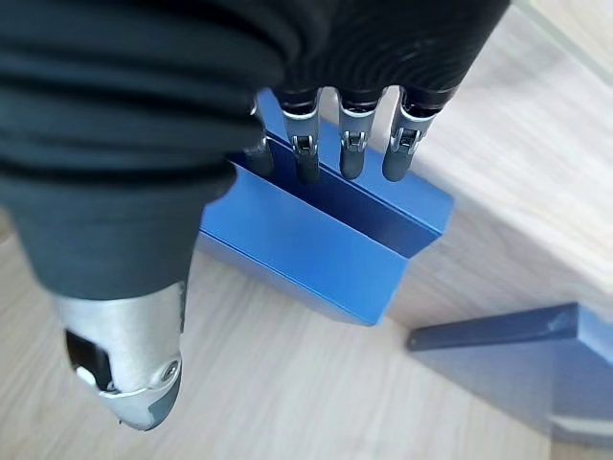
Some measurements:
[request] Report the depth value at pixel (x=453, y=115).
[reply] 19.6 centimeters
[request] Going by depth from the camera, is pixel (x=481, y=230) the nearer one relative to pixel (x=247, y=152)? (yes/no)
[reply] No
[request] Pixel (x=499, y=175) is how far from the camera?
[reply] 21.7 centimeters
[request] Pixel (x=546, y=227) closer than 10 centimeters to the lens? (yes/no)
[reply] No
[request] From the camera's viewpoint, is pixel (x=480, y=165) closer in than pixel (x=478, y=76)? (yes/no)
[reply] No
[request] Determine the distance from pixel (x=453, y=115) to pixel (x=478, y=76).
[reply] 2.7 centimeters
